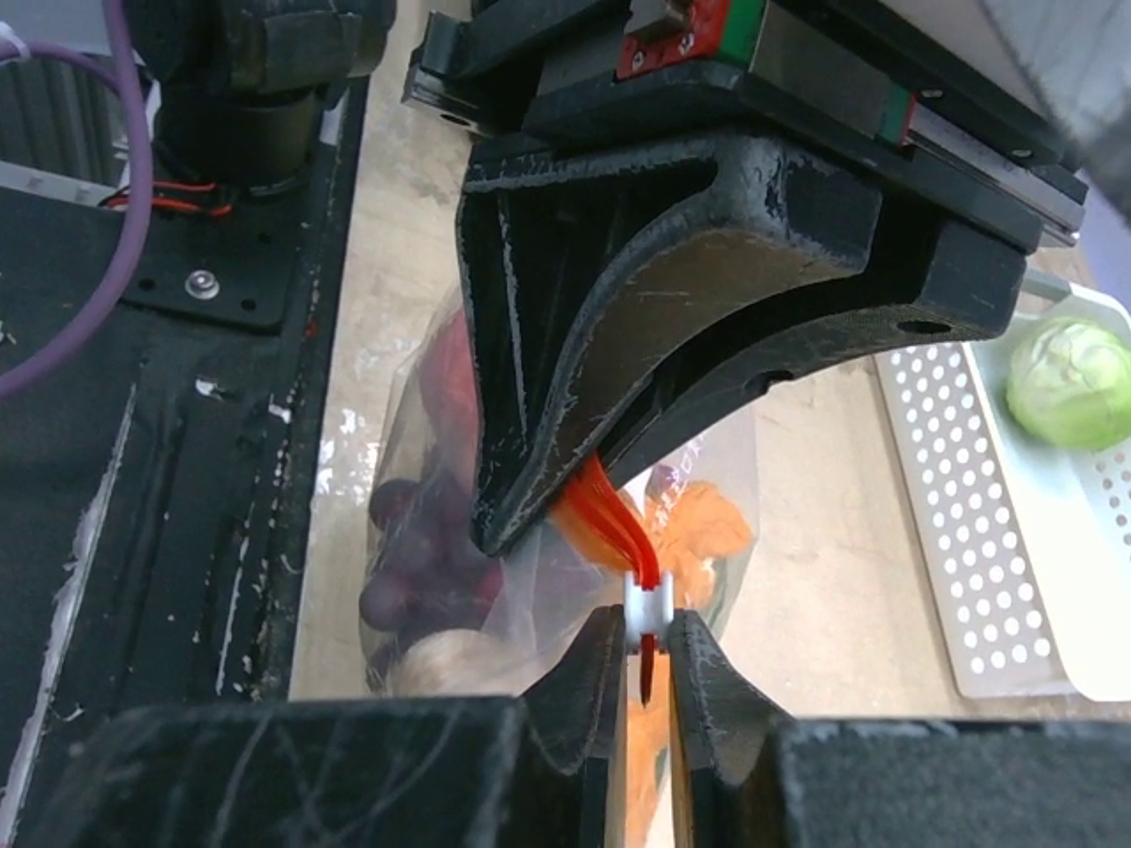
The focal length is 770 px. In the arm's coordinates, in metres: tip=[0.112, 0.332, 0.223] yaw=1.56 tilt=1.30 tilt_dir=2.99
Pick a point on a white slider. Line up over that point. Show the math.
White slider: at (649, 606)
Spot straight below the gripper: (420, 763)
Error right in the picture ~ -0.004 m
Error up in the picture ~ 0.000 m
Picture right, in the arm's axes = (cos(yaw), sin(yaw)) = (cos(1.56), sin(1.56)) = (0.011, 1.000)
Picture up, in the arm's axes = (-sin(yaw), cos(yaw)) = (-1.000, 0.011)
Move = error right * picture right + error up * picture up = -0.004 * (0.011, 1.000) + 0.000 * (-1.000, 0.011) = (0.000, -0.004) m
Target = tip + move = (0.112, 0.332) + (0.000, -0.004) = (0.112, 0.328) m
Length of the move = sqrt(0.000**2 + (-0.004)**2) = 0.004 m
Lined up already (within 0.02 m)? 0.004 < 0.02, so yes
